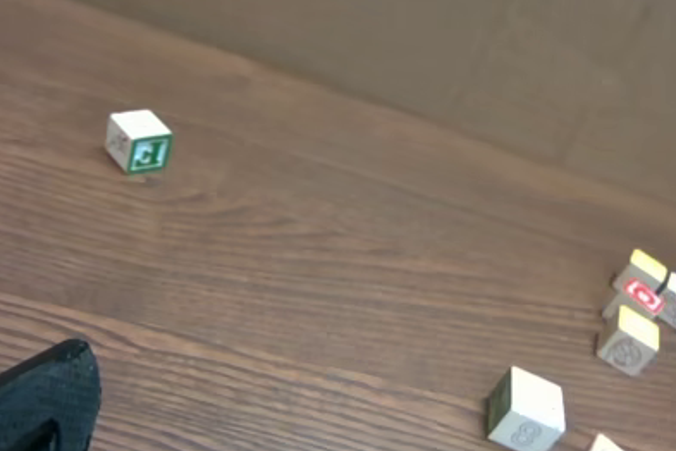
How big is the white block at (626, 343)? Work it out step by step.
Real size ≈ 4.0 cm
Edges: (613, 366), (643, 318)
Size in the image = √((643 - 613)² + (366 - 318)²) = 57 px
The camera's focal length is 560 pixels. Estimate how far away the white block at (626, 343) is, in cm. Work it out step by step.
Depth = focal length × real size / size in the image = 560 × 4.0 / 57 = 39.3 cm
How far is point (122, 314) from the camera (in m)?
0.28
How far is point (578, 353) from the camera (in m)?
0.39
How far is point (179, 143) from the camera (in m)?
0.42
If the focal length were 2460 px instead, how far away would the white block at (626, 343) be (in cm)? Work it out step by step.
Depth = focal length × real size / size in the image = 2460 × 4.0 / 57 = 172.6 cm
